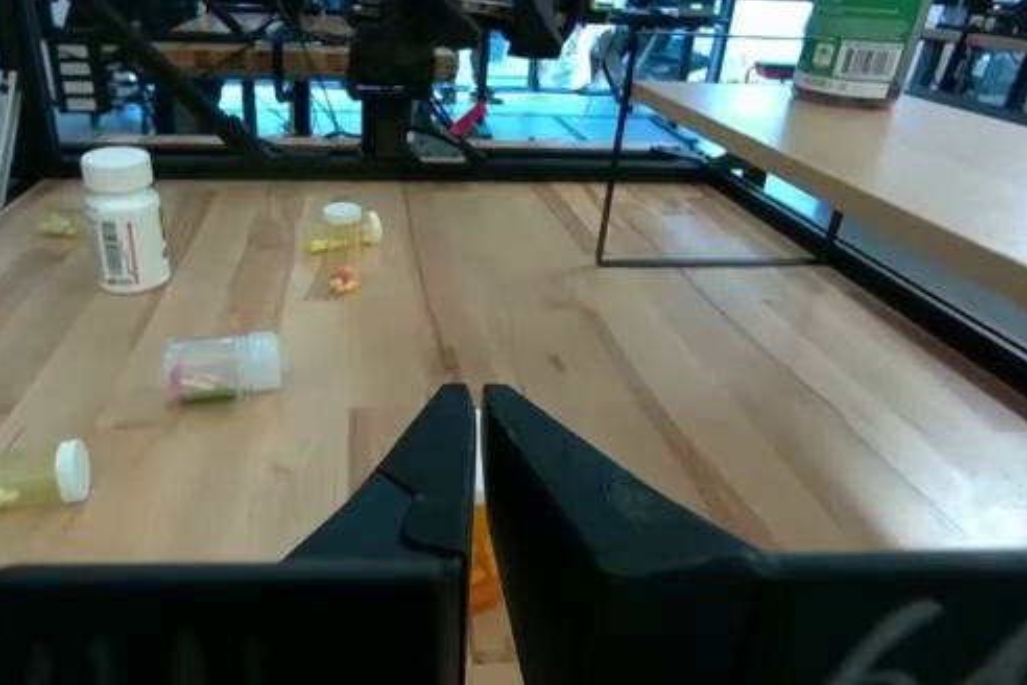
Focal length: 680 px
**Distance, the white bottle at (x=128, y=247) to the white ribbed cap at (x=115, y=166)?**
0.057 meters

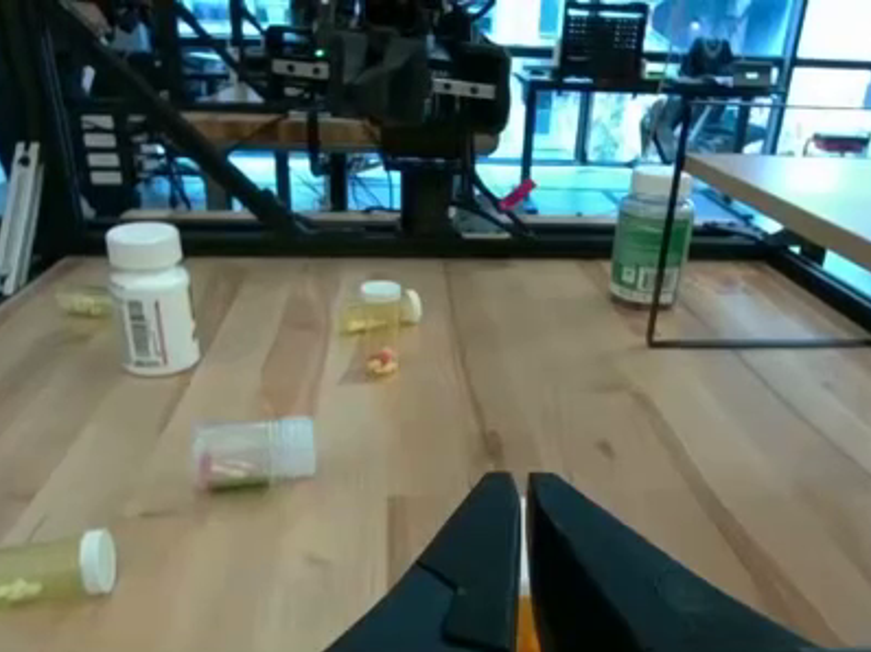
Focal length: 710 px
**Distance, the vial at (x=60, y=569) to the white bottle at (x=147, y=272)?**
0.222 meters

